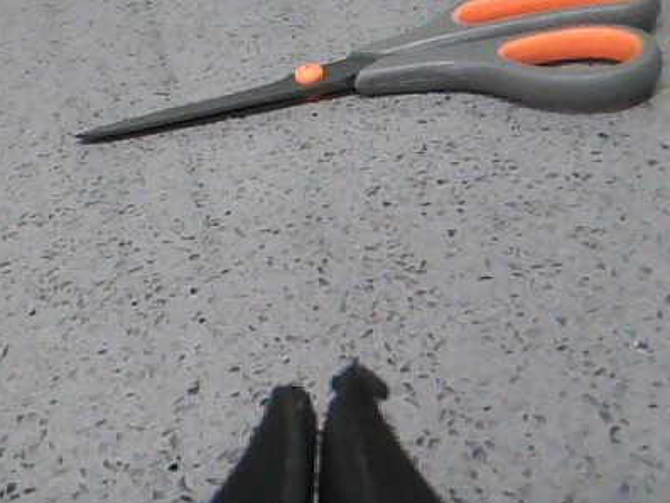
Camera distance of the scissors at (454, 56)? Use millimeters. 268 millimeters
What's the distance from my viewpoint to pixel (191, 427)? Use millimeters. 173 millimeters
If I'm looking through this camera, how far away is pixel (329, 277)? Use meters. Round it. 0.20 meters
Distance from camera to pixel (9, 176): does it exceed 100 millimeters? Yes
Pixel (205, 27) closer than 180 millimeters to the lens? No
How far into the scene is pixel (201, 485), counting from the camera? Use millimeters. 161 millimeters
